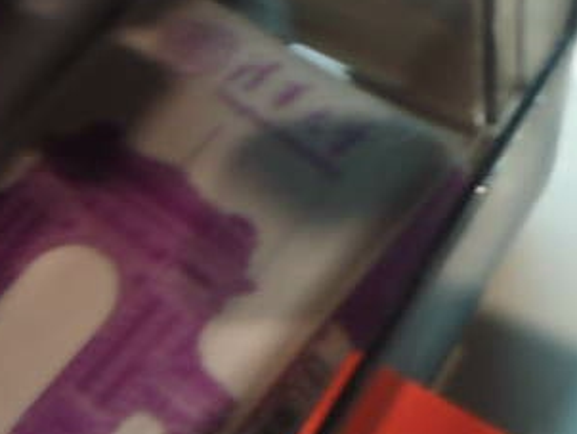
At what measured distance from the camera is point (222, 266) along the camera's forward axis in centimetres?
14.2

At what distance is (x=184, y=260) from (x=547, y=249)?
0.126 m

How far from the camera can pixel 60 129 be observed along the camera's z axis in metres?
0.154

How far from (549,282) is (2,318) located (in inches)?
5.62

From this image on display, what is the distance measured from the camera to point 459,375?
22.4 cm

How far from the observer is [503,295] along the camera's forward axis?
23.0cm

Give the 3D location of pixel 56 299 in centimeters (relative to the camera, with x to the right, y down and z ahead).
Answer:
(-3.6, 1.3, 14.4)

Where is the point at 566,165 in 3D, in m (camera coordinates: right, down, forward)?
(0.080, -0.015, 0.243)

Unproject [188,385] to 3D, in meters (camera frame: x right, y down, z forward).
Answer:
(-0.015, 0.026, 0.136)

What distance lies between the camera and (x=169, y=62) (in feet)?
0.517

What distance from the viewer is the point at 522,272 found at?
232 millimetres

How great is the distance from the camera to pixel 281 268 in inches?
5.54

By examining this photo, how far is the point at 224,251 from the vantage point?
143 millimetres

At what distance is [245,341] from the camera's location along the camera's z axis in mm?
137
